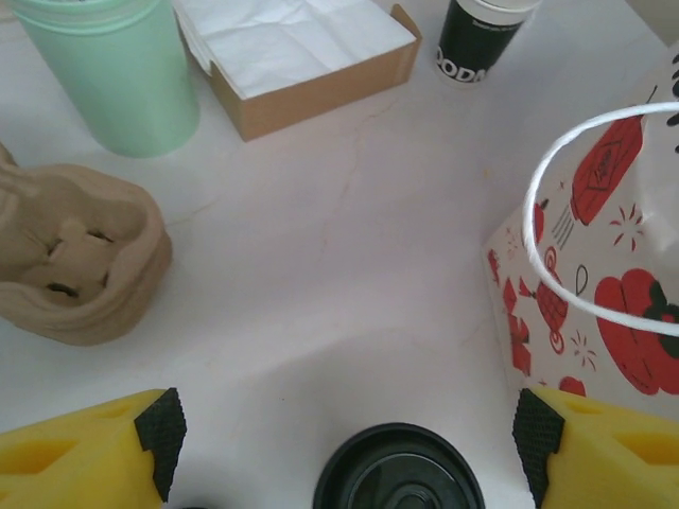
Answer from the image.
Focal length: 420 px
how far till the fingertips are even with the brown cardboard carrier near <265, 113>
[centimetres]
The brown cardboard carrier near <265, 113>: 34.8 cm.

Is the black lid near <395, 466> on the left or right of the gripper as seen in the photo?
For the black lid near <395, 466>, it's right.

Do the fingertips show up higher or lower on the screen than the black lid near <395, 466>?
The fingertips are higher in the photo.

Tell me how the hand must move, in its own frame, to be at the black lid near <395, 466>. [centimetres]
It's 2.5 cm to the right, 11.3 cm down and 7.2 cm forward in the gripper's frame.

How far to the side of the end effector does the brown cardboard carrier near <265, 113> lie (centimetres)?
Something like 7.5 cm to the left.

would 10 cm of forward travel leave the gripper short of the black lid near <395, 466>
no

